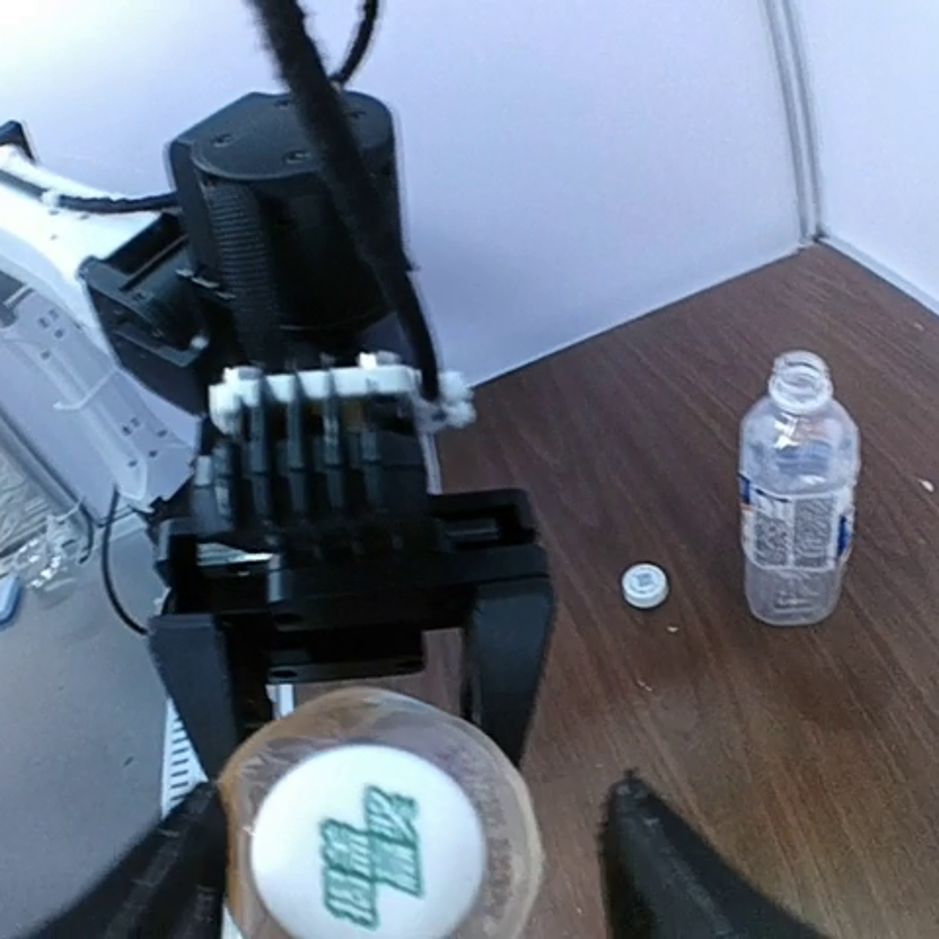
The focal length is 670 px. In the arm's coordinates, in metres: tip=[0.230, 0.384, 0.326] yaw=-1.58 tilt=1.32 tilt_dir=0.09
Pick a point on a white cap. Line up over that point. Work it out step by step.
White cap: at (368, 846)
Going straight down, the gripper lands at: (417, 820)
Gap right in the picture ≈ 0.001 m
Gap up in the picture ≈ -0.010 m
Picture right, in the arm's axes = (cos(yaw), sin(yaw)) = (cos(-1.58), sin(-1.58)) = (-0.009, -1.000)
Picture up, in the arm's axes = (-sin(yaw), cos(yaw)) = (1.000, -0.009)
Move = gap right * picture right + gap up * picture up = 0.001 * (-0.009, -1.000) + (-0.010) * (1.000, -0.009) = (-0.010, -0.001) m
Target = tip + move = (0.230, 0.384) + (-0.010, -0.001) = (0.220, 0.383) m
Length of the move = sqrt((-0.010)^2 + (-0.001)^2) = 0.010 m
Lined up before the move (within 0.02 m)? 0.010 < 0.02, so yes
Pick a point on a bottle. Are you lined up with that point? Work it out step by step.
Bottle: at (799, 439)
Going straight down, the gripper lands at: (417, 820)
Gap right in the picture ≈ 0.155 m
Gap up in the picture ≈ 0.199 m
Picture right, in the arm's axes = (cos(yaw), sin(yaw)) = (cos(-1.58), sin(-1.58)) = (-0.009, -1.000)
Picture up, in the arm's axes = (-sin(yaw), cos(yaw)) = (1.000, -0.009)
Move = gap right * picture right + gap up * picture up = 0.155 * (-0.009, -1.000) + 0.199 * (1.000, -0.009) = (0.198, -0.157) m
Target = tip + move = (0.230, 0.384) + (0.198, -0.157) = (0.428, 0.227) m
Length of the move = sqrt(0.198^2 + (-0.157)^2) = 0.253 m
Lined up (within 0.02 m)? 0.253 >= 0.02, so no
